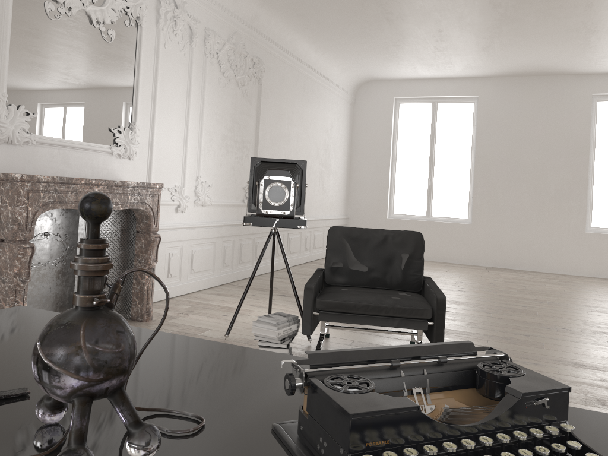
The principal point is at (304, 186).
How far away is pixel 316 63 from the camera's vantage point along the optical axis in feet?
30.7

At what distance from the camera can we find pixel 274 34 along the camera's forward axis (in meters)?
7.74

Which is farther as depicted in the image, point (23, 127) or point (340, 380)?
point (23, 127)

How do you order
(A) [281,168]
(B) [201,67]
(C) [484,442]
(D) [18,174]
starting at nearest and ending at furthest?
(C) [484,442] → (D) [18,174] → (A) [281,168] → (B) [201,67]

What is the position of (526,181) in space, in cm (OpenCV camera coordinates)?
(437, -8, 1031)

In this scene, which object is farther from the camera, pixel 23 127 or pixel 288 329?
pixel 23 127

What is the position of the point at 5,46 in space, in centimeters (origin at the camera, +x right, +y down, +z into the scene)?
(-213, -100, 375)

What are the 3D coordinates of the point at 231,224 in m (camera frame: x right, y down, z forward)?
(-0.94, 0.50, 6.83)

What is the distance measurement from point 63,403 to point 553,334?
17.4 feet

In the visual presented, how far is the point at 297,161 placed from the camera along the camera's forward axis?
471 cm

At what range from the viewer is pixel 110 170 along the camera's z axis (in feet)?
15.8

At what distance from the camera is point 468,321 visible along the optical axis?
17.9 ft

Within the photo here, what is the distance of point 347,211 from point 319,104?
2894mm

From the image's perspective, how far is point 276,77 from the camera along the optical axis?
796 cm

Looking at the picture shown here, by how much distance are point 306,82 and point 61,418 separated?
863 cm

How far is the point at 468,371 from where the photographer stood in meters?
0.76

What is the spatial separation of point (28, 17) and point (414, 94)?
28.0 ft

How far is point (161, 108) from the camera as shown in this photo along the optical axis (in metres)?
5.45

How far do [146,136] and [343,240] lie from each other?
7.55ft

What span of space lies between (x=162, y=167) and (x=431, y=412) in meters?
5.12

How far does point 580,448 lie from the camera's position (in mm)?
633

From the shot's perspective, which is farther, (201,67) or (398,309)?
(201,67)

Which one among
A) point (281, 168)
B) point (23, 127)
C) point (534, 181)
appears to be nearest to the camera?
point (23, 127)
